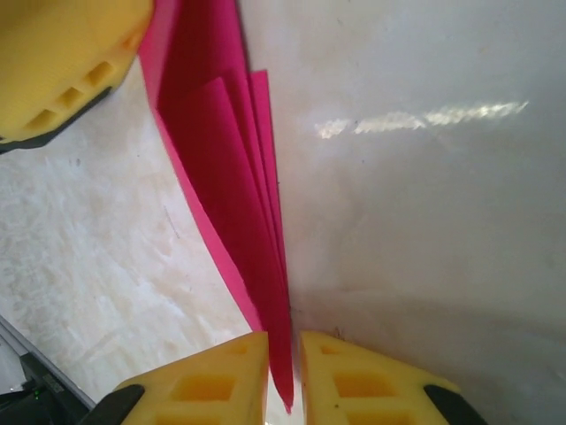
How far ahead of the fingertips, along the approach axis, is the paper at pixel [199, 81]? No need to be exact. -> 1 inch.
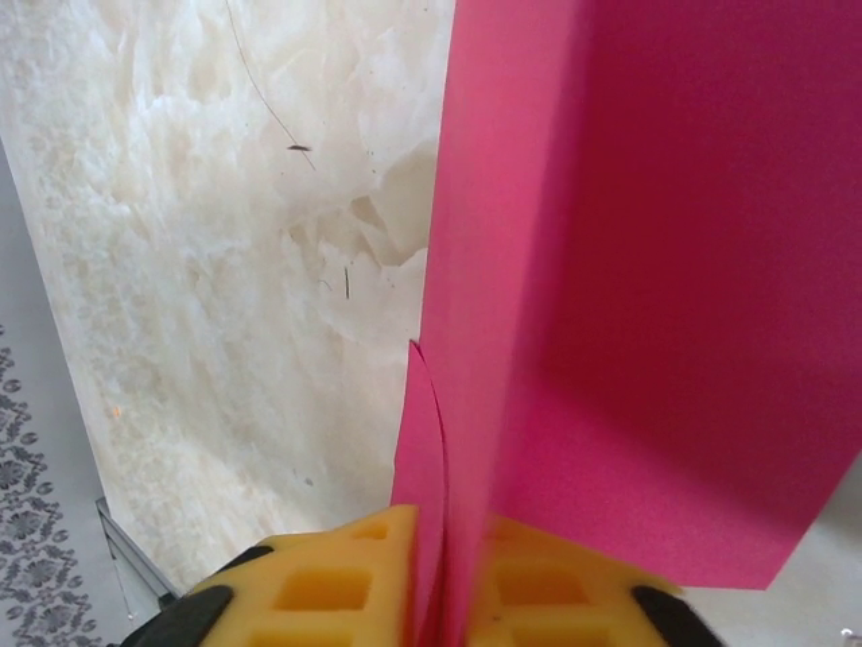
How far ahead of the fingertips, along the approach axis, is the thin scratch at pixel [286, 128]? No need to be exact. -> 4 inches.
